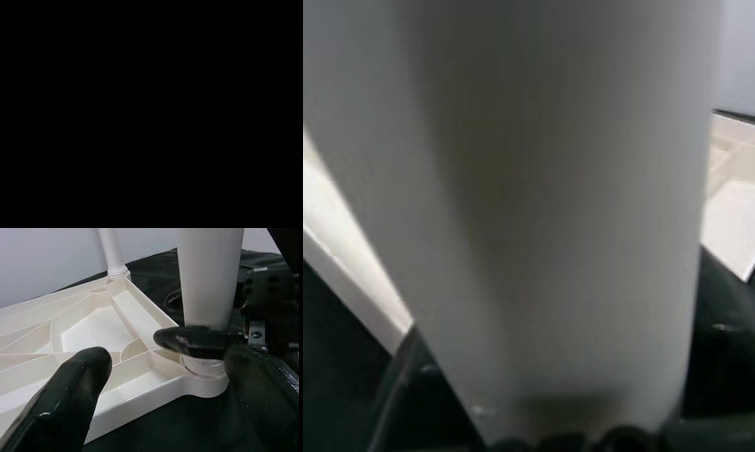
Question: Compared with the leg at (x=208, y=279), is point (x=162, y=441) farther from the camera? (Y/N)
Answer: Y

Question: What's the distance to point (x=137, y=267) from the camera position?
Answer: approx. 57.6 cm

Question: how far apart the leg at (x=208, y=279) and point (x=265, y=442)
Answer: approx. 10.9 cm

